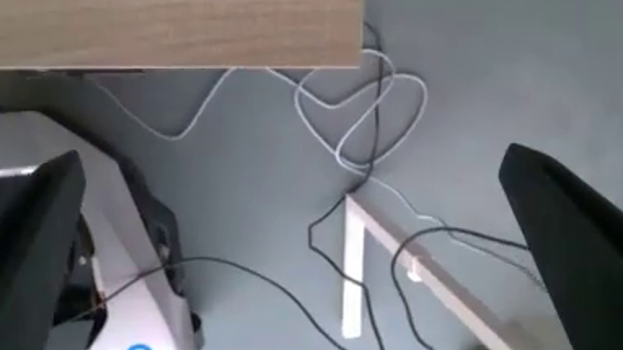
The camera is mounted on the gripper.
> Quick one: depth of the point at (147,137)?
a) 1064 mm
b) 745 mm
a
> Tell me the distance from the camera to the point at (234,240).
a) 581 mm
b) 1150 mm
b
> Distance from camera: which is greater, the point at (229,28) or the point at (100,100)?
a) the point at (100,100)
b) the point at (229,28)
a
> Taking depth into account, what's the distance between the point at (225,223) and the point at (211,176)?
a) 109 mm
b) 196 mm
a
> What's the depth of the point at (211,176) in this frame?
a) 1111 mm
b) 1801 mm
a
> Quick sanity check: the point at (343,166) more than 1800 mm out from the camera?
a) No
b) Yes
a
